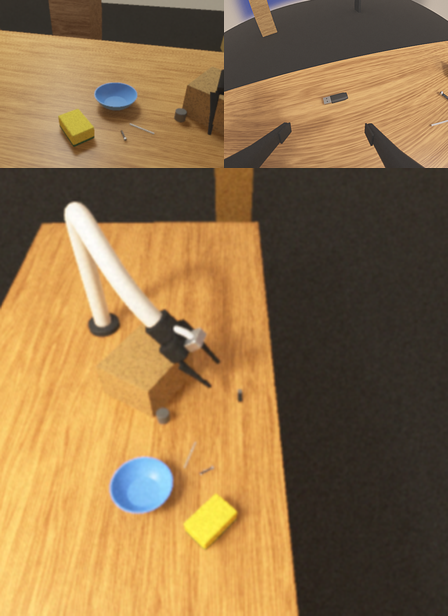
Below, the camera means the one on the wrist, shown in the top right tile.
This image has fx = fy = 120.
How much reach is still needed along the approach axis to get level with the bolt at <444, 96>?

6.2 cm.

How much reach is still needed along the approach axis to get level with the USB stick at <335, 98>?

8.0 cm.

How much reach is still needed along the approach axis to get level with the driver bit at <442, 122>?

3.2 cm.

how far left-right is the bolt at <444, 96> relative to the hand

23.0 cm to the right.

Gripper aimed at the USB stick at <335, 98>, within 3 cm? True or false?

True.

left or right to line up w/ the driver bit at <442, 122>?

Right.

